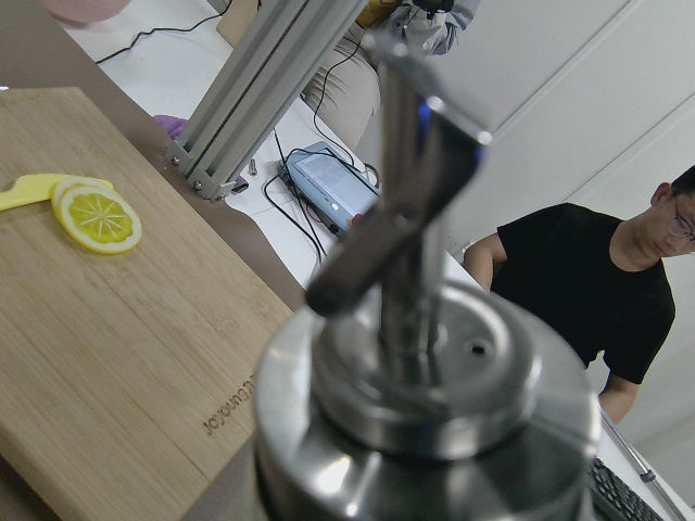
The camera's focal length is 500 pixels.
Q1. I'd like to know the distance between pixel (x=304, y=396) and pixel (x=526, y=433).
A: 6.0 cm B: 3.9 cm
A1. A

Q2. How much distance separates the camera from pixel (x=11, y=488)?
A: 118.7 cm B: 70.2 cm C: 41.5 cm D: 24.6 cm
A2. D

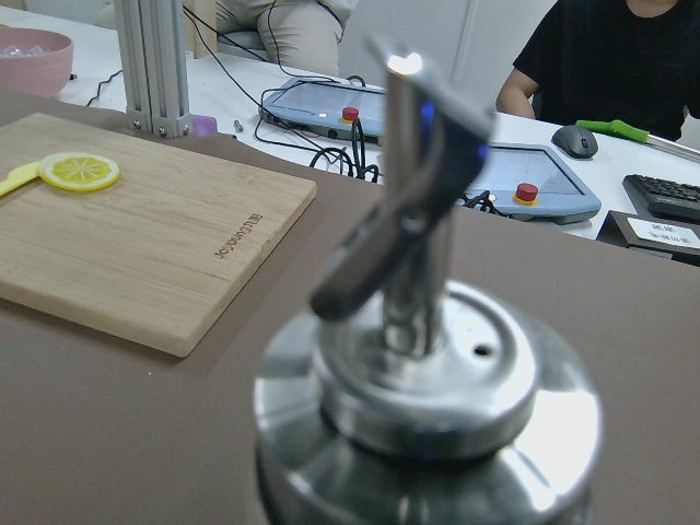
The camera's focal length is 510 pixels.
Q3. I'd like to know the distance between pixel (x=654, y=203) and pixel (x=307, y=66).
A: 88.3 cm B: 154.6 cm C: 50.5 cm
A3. A

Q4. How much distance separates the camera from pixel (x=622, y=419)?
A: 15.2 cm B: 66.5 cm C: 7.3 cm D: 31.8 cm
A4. D

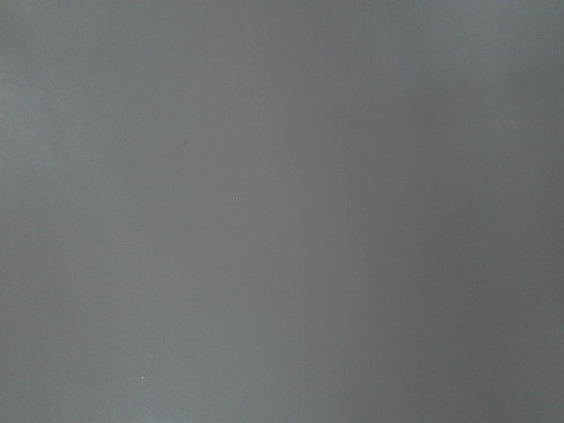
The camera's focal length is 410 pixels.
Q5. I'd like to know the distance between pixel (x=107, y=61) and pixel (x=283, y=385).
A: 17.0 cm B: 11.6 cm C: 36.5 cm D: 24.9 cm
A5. C

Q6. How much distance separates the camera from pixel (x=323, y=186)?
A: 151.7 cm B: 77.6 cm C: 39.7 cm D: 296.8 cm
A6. C

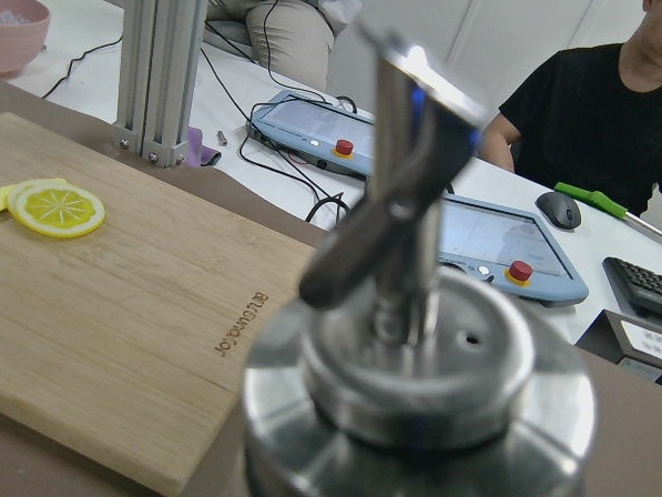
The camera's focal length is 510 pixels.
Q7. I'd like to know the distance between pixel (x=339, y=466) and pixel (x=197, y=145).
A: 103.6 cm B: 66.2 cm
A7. B

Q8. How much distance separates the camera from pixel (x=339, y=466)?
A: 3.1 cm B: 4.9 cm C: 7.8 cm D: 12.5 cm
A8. D

